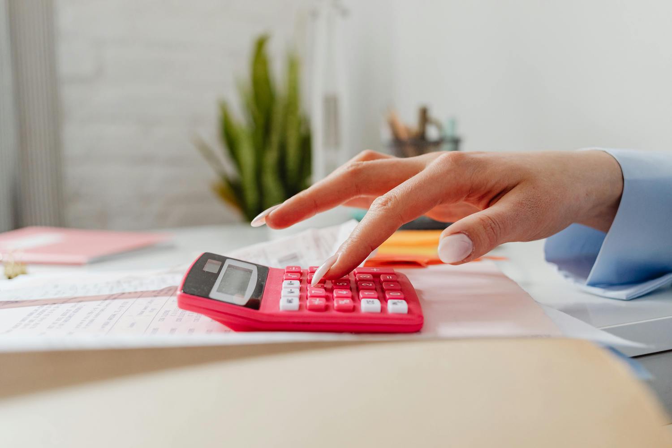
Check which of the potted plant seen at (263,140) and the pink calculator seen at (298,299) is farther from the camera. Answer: the potted plant
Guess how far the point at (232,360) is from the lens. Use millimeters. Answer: approx. 343 mm
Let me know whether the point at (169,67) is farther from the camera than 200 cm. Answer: no
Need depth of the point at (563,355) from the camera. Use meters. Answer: approx. 0.35 m
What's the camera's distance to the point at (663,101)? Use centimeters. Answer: approx. 62 cm
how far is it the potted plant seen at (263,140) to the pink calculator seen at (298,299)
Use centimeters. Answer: approx. 80 cm
